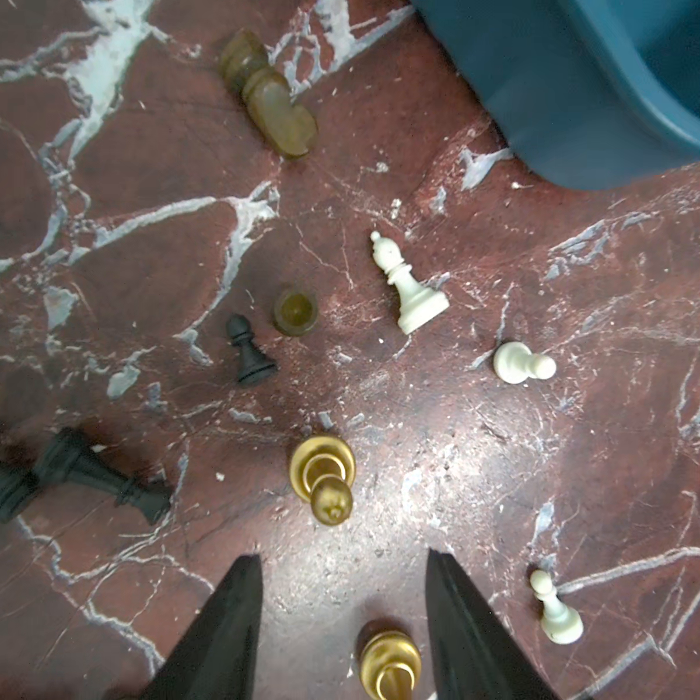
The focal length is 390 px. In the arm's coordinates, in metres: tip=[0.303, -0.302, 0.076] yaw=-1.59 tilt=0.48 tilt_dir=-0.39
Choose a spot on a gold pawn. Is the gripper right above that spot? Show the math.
Gold pawn: at (322, 462)
Spot straight below the gripper: (327, 515)
Offset right in the picture ≈ 0.002 m
Offset up in the picture ≈ 0.010 m
Picture right, in the arm's axes = (cos(yaw), sin(yaw)) = (cos(-1.59), sin(-1.59)) = (-0.019, -1.000)
Picture up, in the arm's axes = (-sin(yaw), cos(yaw)) = (1.000, -0.019)
Move = offset right × picture right + offset up × picture up = 0.002 × (-0.019, -1.000) + 0.010 × (1.000, -0.019) = (0.010, -0.002) m
Goal = tip + move = (0.303, -0.302) + (0.010, -0.002) = (0.313, -0.304) m
Length of the move = √(0.010² + (-0.002)²) = 0.010 m
Lined up (within 0.02 m)? 0.010 < 0.02, so yes
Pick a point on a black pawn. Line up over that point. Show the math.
Black pawn: at (256, 366)
Spot straight below the gripper: (327, 515)
Offset right in the picture ≈ -0.022 m
Offset up in the picture ≈ 0.044 m
Picture right, in the arm's axes = (cos(yaw), sin(yaw)) = (cos(-1.59), sin(-1.59)) = (-0.019, -1.000)
Picture up, in the arm's axes = (-sin(yaw), cos(yaw)) = (1.000, -0.019)
Move = offset right × picture right + offset up × picture up = -0.022 × (-0.019, -1.000) + 0.044 × (1.000, -0.019) = (0.044, 0.021) m
Goal = tip + move = (0.303, -0.302) + (0.044, 0.021) = (0.347, -0.281) m
Length of the move = √(0.044² + 0.021²) = 0.049 m
Lined up before moving (within 0.02 m)? 0.049 ≥ 0.02, so no
